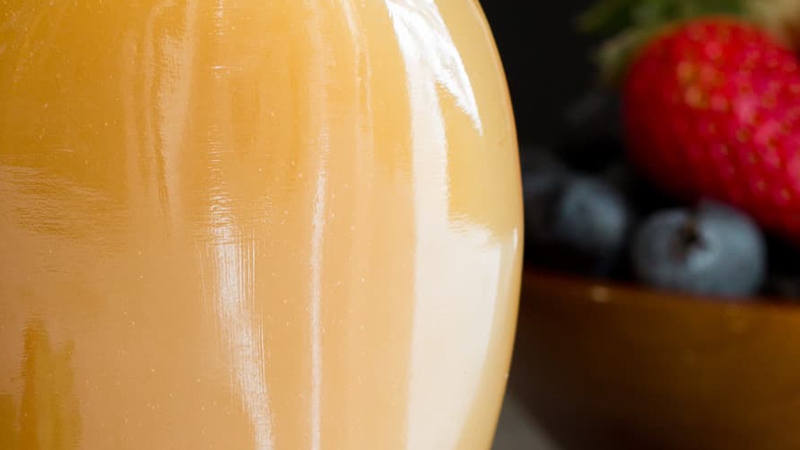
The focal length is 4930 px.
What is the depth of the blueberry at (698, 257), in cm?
78.8
